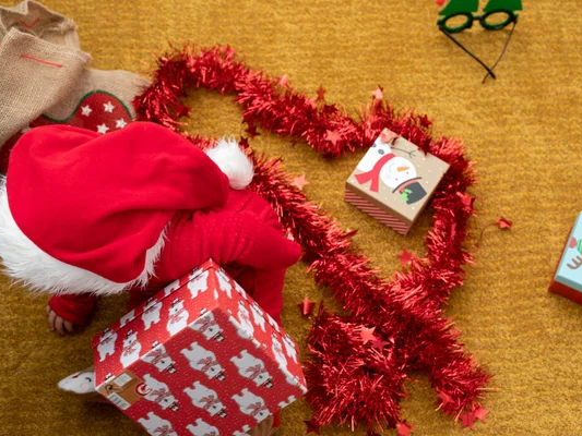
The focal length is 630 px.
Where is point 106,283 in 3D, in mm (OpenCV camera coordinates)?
(-256, 92, 876)

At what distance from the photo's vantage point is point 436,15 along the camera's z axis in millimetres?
1512

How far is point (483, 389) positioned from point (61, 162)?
85 cm

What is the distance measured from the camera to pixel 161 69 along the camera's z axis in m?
1.36

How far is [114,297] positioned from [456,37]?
3.18ft

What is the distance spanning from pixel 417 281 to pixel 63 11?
1.02 m

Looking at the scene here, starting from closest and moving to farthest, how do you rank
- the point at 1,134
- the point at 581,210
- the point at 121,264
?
the point at 121,264, the point at 1,134, the point at 581,210

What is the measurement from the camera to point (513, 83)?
1448mm

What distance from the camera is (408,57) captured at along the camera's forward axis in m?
1.47

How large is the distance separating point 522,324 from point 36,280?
90 cm

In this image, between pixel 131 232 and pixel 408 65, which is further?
pixel 408 65

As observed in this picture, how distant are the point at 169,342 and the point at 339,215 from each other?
1.86 ft

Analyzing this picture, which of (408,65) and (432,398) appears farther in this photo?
(408,65)

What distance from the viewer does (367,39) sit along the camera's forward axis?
1.49m

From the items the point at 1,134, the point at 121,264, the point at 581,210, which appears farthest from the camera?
the point at 581,210

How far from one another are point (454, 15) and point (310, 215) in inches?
23.7

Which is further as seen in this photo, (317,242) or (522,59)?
(522,59)

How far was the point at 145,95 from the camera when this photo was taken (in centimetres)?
132

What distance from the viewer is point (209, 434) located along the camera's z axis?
1.02m

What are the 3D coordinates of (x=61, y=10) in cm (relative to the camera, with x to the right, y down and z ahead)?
(-54, -49, 148)

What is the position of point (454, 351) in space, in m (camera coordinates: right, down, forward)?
(0.30, 0.25, 1.18)

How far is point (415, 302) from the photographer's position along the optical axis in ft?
3.93

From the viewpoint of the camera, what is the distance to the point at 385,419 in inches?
45.1
